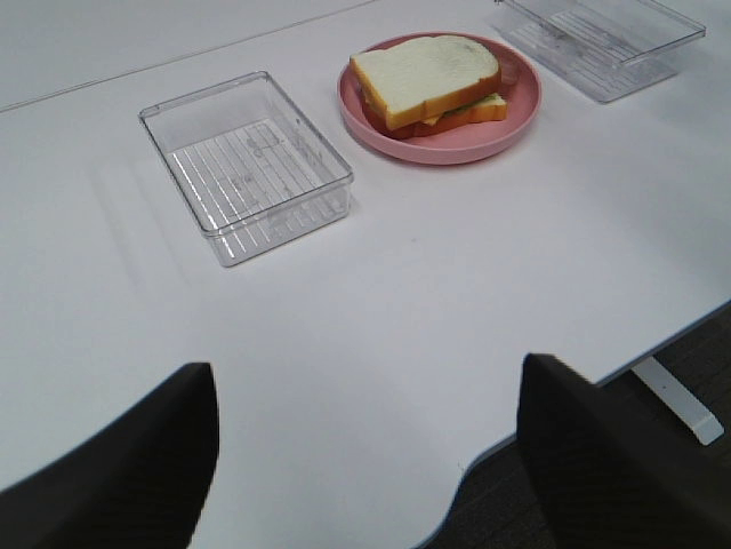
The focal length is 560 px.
Does the bread slice located at <425, 77> surpass 76 millimeters in width?
yes
How far back from the lens is the bread slice located at <425, 77>? [millimetres] No need to be exact. Reply in plain English.
559 millimeters, roughly.
